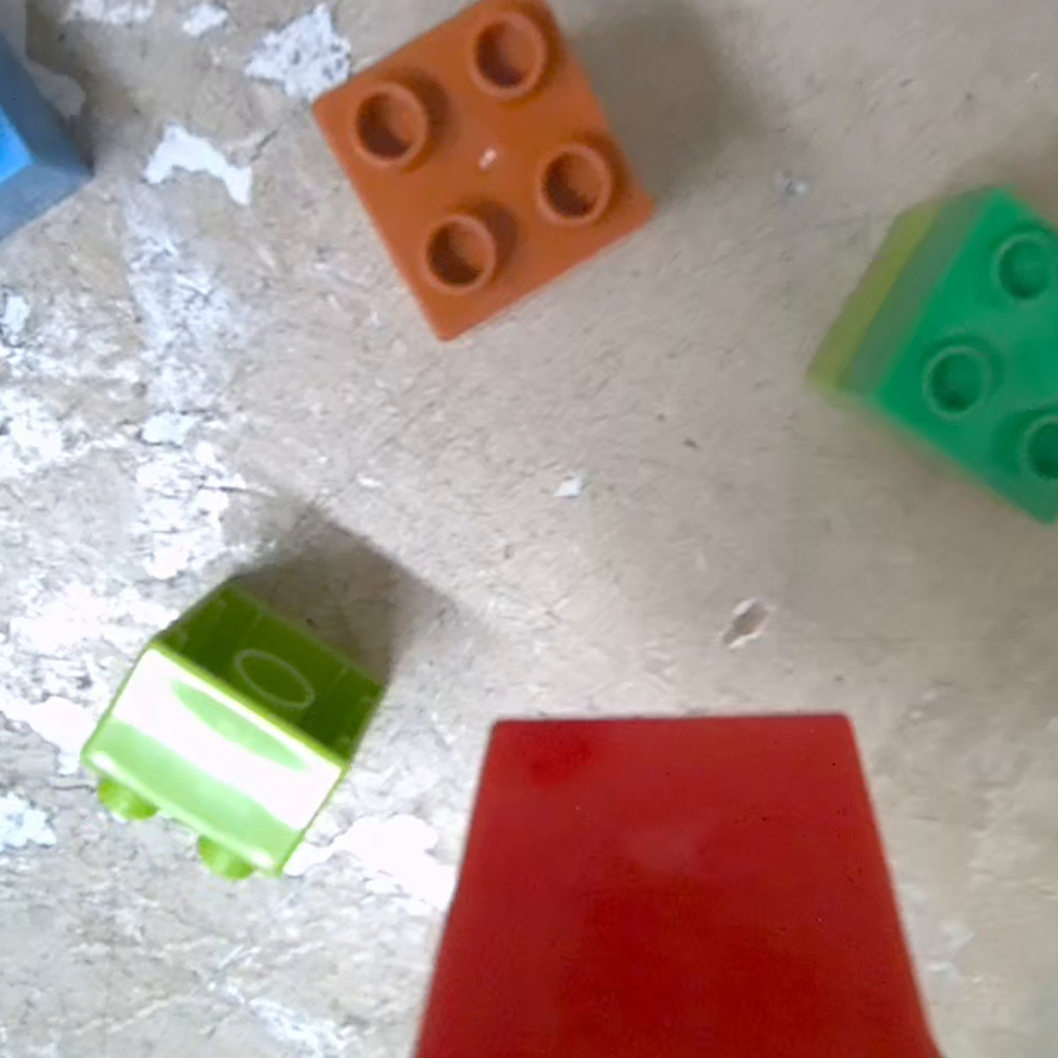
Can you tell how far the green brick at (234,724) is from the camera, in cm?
I'd say 14.3 centimeters.
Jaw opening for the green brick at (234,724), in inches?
Around 1.2 inches across.
